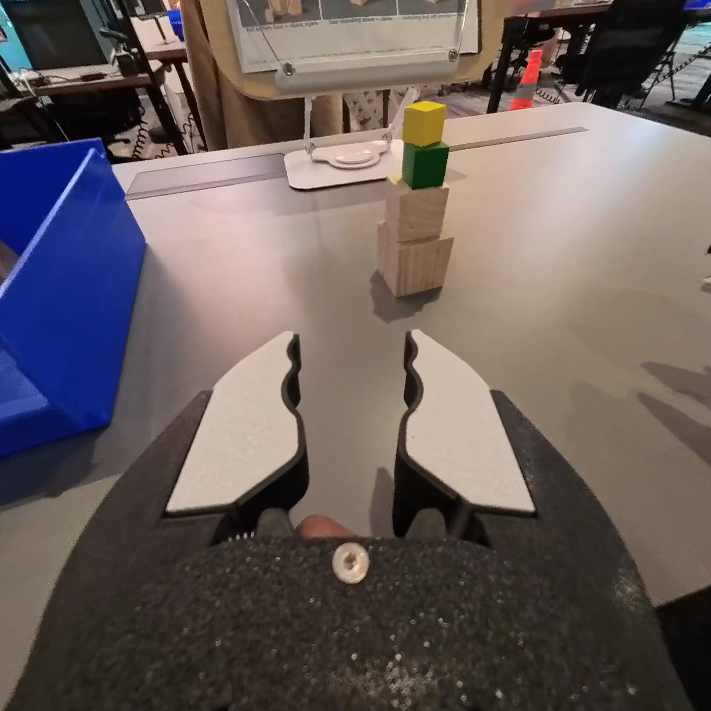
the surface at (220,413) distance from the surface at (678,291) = 0.38 m
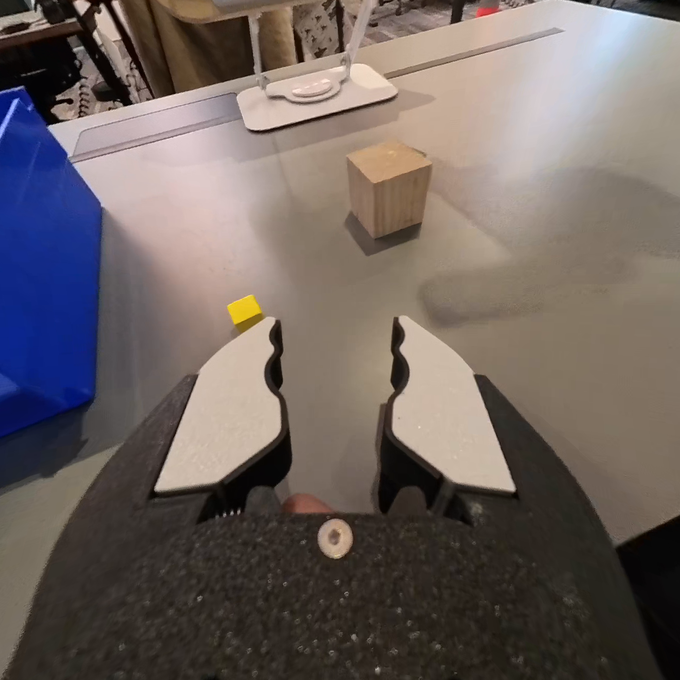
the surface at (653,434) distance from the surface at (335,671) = 0.20 m
